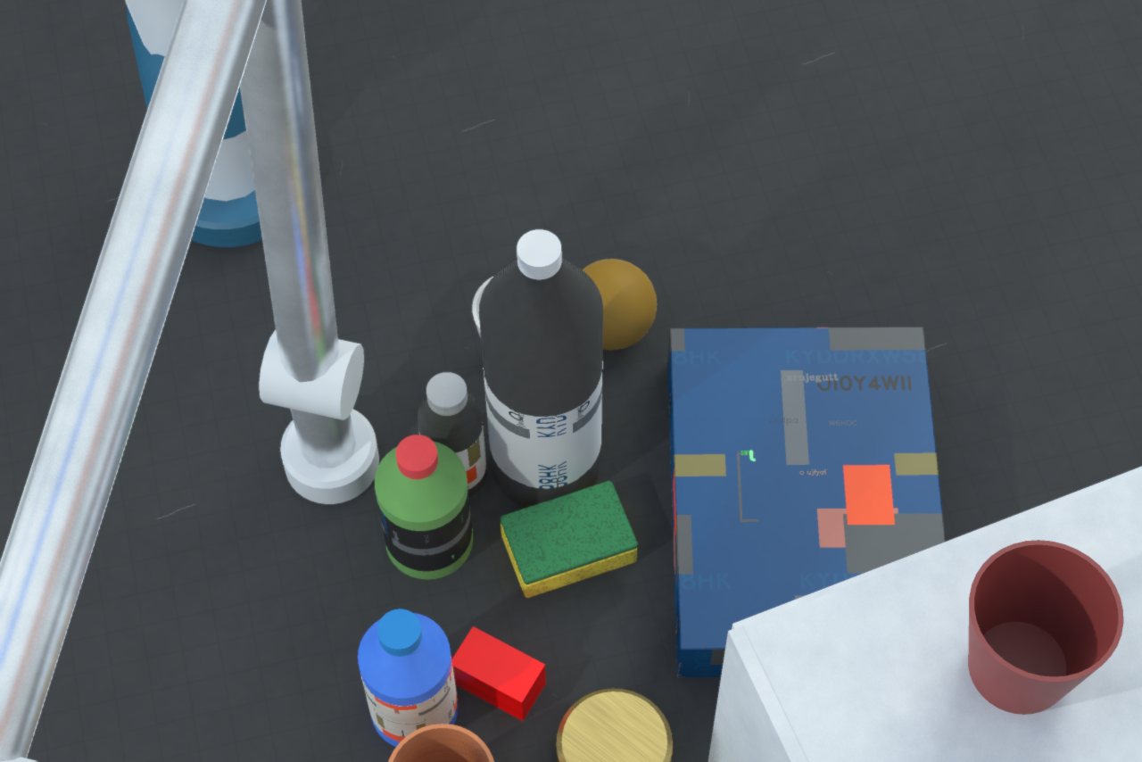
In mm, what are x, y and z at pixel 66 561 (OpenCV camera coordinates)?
(-266, 95, 1106)

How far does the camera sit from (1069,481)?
5.479 ft

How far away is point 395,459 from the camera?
1544 mm

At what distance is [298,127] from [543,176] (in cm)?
52.5

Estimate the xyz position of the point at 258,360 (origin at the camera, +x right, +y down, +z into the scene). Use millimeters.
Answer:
(-258, -17, 1729)

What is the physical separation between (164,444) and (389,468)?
0.242 metres

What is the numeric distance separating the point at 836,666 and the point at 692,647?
276 millimetres

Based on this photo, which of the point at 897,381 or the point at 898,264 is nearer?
the point at 897,381

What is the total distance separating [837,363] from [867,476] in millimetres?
101

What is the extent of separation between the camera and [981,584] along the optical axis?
1221 mm

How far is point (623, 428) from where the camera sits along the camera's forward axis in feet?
5.563

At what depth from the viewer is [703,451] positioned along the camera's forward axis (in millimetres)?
1621

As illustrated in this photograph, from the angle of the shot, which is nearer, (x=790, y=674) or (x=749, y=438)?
(x=790, y=674)

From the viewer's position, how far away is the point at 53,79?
187.5 cm

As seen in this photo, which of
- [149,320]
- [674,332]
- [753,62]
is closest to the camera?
[149,320]

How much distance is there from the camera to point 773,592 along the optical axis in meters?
1.562

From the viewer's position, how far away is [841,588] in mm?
1301
